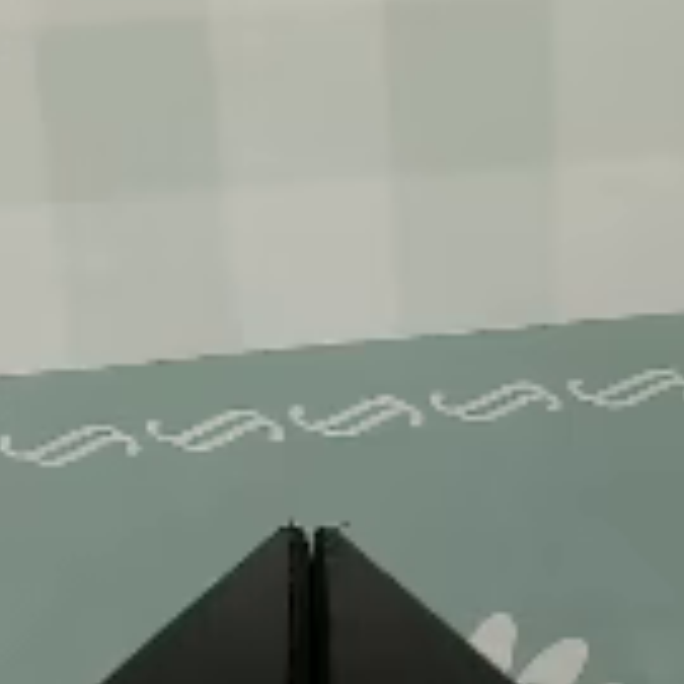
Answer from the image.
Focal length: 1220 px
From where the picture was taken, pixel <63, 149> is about 27.9 cm away.
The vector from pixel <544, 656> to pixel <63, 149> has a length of 17.8 cm.
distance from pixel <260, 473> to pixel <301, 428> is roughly 1.5 cm
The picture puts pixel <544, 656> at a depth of 32.0 cm.
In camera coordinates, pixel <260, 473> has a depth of 30.0 cm.
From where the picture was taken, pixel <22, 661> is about 30.2 cm away.
